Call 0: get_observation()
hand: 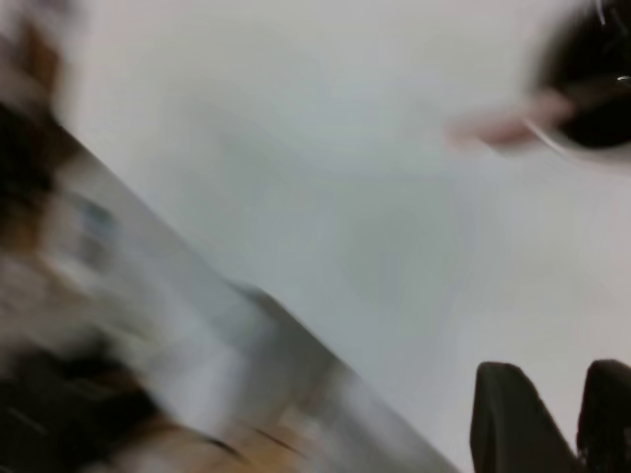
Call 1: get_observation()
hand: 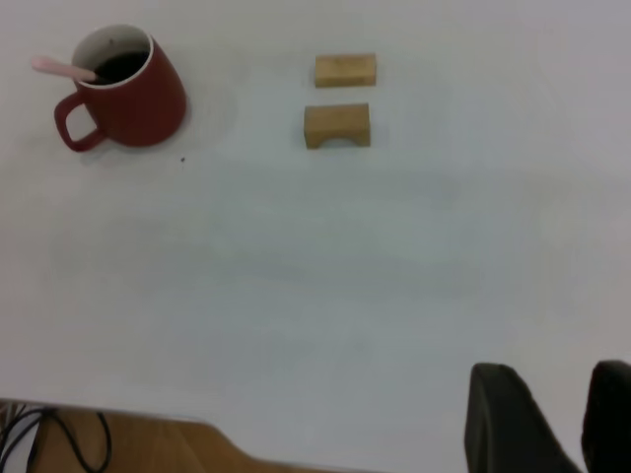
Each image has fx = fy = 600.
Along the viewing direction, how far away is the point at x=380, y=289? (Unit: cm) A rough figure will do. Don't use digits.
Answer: fifty centimetres
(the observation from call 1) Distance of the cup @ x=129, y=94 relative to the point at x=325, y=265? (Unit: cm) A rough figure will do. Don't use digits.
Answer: twenty-three centimetres
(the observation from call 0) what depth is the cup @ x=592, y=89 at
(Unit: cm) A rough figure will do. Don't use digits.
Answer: thirty centimetres
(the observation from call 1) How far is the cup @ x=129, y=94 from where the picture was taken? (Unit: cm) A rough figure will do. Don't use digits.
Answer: fifty-three centimetres
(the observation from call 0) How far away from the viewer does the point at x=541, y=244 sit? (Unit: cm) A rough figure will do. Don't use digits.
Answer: thirty-eight centimetres
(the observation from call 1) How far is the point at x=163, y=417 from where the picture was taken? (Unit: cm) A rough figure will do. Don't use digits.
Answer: forty-eight centimetres
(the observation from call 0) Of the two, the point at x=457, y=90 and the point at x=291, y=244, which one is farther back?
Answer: the point at x=291, y=244
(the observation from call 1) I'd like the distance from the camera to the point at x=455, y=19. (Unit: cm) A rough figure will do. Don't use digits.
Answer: sixty-two centimetres
